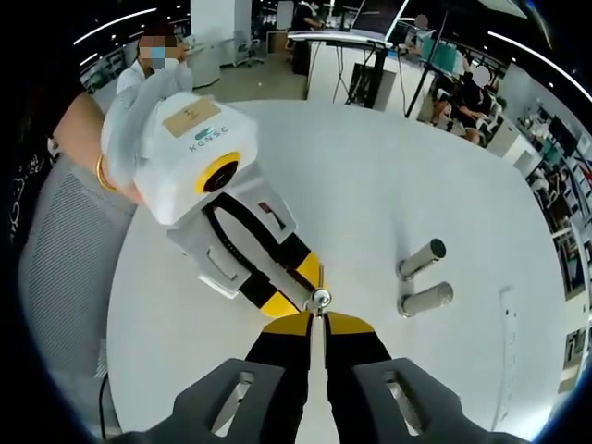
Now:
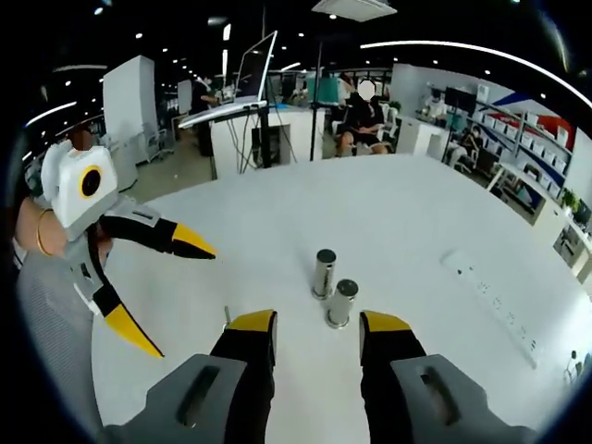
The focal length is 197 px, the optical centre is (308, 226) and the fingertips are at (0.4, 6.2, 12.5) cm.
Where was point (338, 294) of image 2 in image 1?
[434, 292]
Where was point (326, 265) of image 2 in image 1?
[433, 257]
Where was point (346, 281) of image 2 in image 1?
[446, 284]
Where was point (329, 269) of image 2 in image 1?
[433, 262]
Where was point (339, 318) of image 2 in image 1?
[414, 310]
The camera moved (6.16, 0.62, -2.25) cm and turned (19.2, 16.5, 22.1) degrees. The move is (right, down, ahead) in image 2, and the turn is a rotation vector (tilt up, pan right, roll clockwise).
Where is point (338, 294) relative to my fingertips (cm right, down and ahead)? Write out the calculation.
In image 1: (434, 292)
Lens distortion: too large to triangulate
Estimated depth: about 16.0 cm
Right of the camera: about 2.6 cm
Down from the camera: about 5.8 cm
From the fingertips = (right, down, depth) - fingertips = (2.6, 5.8, 16.0) - (0.4, 6.2, 12.5) = (2.2, -0.4, 3.5) cm
If I closed now, would that point be between the fingertips? no
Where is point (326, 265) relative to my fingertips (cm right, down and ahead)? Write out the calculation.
In image 1: (433, 257)
Lens distortion: too large to triangulate
Estimated depth: about 18.4 cm
Right of the camera = (x - centre x) * depth / focal length = (326 - 308) * 18.4 / 197 = 1.7 cm
Down from the camera = (y - centre y) * depth / focal length = (265 - 226) * 18.4 / 197 = 3.6 cm
From the fingertips = (right, down, depth) - fingertips = (1.7, 3.6, 18.4) - (0.4, 6.2, 12.5) = (1.3, -2.6, 5.9) cm
If I closed now, would that point be between the fingertips? no
